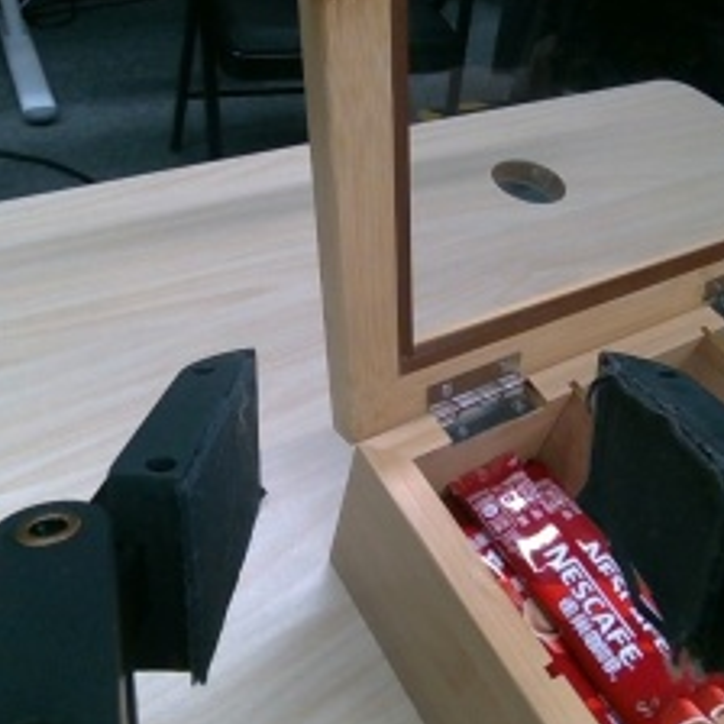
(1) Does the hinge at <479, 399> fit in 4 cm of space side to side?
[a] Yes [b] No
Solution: a
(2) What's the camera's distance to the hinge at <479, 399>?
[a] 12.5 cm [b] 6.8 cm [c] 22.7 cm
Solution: c
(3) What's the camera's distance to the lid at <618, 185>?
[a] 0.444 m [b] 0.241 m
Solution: b
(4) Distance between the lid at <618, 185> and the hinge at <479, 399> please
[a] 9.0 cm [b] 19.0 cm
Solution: a
